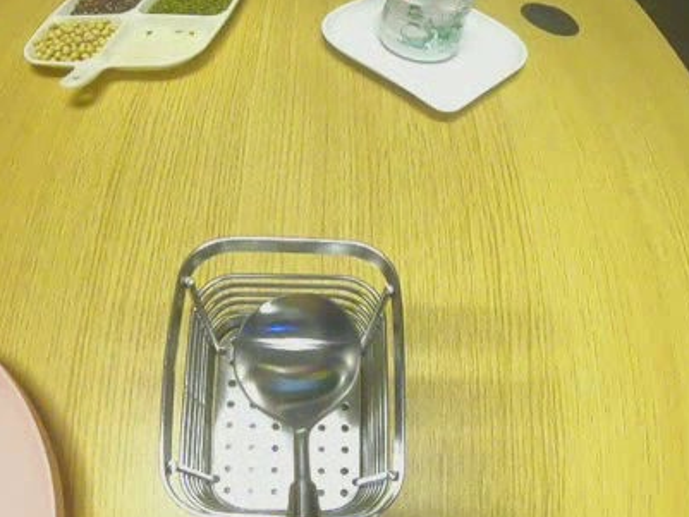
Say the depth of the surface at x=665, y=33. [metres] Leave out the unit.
0.581
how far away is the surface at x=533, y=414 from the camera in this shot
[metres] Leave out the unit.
0.257
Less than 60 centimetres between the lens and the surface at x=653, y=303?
yes
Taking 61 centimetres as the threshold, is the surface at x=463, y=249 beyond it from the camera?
no
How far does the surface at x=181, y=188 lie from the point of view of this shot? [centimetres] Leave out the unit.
31.6
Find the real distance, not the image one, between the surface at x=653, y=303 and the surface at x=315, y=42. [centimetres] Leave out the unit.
32.0
